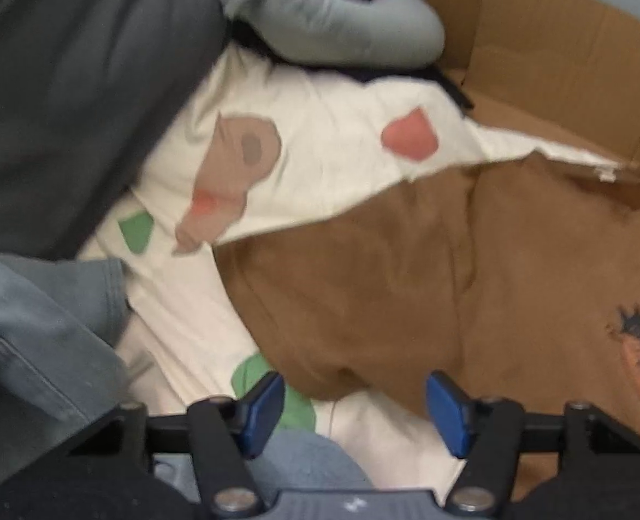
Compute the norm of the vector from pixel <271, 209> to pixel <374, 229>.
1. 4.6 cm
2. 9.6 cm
2
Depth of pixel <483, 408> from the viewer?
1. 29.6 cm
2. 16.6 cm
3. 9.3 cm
3
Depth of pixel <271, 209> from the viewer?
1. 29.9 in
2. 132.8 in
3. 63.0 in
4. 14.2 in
4
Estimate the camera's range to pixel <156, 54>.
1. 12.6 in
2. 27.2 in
1
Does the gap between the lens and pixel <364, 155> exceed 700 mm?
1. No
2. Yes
1
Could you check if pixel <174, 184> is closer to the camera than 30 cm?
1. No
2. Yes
1
